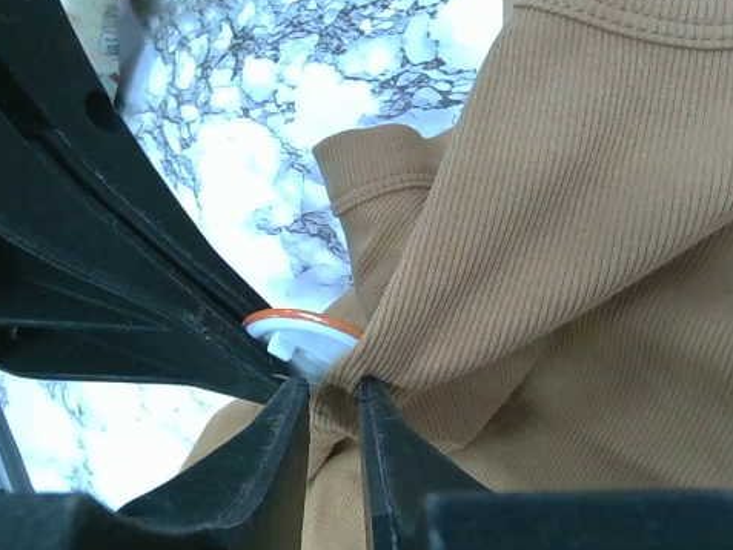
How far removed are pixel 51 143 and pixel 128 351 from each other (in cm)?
5.9

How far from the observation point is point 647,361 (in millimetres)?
160

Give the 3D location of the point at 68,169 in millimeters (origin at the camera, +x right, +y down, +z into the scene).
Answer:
(-60, -21, 122)

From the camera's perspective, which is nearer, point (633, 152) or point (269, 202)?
point (633, 152)

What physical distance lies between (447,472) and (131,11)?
1.679 feet

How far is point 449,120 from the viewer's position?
0.233 metres

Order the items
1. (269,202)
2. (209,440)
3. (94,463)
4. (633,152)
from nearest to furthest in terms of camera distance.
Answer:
(633,152) < (209,440) < (269,202) < (94,463)

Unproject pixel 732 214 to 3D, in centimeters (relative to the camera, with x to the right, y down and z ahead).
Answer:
(7.8, -1.3, 12.9)

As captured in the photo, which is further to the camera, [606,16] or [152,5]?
[152,5]

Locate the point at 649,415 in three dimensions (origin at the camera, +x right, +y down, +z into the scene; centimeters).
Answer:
(7.5, 3.7, 15.8)

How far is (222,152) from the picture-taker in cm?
35.1

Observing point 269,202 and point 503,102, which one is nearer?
point 503,102

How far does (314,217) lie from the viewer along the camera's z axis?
281 millimetres

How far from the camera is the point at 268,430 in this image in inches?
4.12

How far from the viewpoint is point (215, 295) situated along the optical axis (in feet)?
0.463

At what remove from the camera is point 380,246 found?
7.12 inches

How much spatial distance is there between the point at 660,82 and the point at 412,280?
68 mm

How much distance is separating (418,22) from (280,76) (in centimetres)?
9.5

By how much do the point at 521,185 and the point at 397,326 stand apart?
41mm

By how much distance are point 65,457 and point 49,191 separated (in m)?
0.409

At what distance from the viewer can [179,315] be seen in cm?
13.5

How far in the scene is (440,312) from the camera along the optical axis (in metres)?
0.135

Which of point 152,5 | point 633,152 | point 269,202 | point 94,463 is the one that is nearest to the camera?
point 633,152
